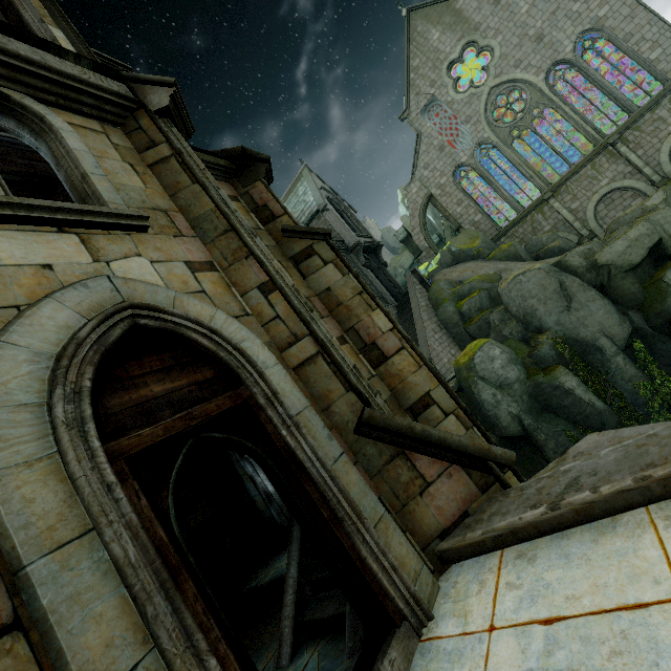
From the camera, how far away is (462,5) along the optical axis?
27172 millimetres

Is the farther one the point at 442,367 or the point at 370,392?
the point at 442,367

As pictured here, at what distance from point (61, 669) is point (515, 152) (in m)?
34.5

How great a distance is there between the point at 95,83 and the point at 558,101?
31998mm

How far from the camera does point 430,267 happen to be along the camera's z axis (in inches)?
1139

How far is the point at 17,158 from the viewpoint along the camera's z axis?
571cm

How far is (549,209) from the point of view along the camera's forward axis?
26578mm

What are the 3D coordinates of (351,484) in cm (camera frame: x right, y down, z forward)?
(17, 157, 352)

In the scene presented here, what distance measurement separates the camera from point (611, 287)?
1457cm

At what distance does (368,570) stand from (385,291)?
2395cm

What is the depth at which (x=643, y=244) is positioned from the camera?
13.9m

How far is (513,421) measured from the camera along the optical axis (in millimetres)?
13820

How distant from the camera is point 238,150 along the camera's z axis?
6855mm

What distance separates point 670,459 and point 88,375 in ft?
14.7

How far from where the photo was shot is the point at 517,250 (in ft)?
80.7

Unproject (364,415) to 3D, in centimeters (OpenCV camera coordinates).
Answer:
(34, 94, 392)

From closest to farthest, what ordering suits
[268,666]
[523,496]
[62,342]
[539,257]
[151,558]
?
[151,558] < [62,342] < [523,496] < [268,666] < [539,257]

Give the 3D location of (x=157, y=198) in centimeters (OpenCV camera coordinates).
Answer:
(-239, -184, 451)

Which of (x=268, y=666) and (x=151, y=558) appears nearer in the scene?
(x=151, y=558)

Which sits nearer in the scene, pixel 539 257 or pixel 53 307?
pixel 53 307

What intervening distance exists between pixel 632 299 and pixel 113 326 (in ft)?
60.8

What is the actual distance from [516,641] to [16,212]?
5258mm

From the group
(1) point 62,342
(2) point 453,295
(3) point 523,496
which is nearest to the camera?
(1) point 62,342
